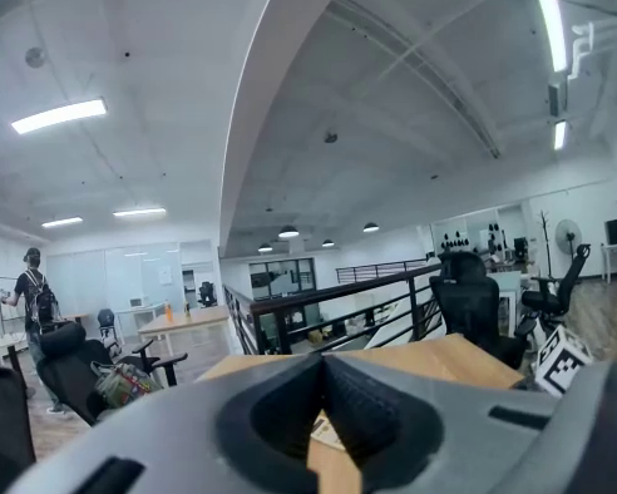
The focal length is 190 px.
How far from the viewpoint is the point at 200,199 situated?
4934 millimetres

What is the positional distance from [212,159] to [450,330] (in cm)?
450.3

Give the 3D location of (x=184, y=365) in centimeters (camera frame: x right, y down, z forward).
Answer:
(-194.6, 177.4, 235.4)

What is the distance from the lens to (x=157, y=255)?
425.2cm

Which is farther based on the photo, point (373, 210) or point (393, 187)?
point (373, 210)

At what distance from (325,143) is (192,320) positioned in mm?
3640

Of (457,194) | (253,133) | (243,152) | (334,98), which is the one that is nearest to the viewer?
(253,133)

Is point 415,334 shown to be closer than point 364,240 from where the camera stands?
Yes

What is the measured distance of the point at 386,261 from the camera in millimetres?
6138

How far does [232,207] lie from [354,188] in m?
4.041

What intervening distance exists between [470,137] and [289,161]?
4.167 meters

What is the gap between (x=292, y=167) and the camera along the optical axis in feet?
13.628

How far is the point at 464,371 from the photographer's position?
0.421 m

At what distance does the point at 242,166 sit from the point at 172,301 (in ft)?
14.208

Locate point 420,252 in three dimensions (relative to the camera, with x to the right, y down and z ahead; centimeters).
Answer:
(372.1, 14.8, 566.1)

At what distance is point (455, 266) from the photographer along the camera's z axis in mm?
871

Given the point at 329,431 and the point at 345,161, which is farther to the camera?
the point at 345,161

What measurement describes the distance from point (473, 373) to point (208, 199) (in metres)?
6.001

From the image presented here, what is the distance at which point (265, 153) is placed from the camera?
3.547 meters

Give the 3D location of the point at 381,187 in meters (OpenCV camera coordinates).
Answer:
(2.297, -1.929, 5.644)

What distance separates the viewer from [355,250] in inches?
264.52

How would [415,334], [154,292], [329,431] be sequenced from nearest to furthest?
[329,431] < [415,334] < [154,292]

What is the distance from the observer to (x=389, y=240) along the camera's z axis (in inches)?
245.59
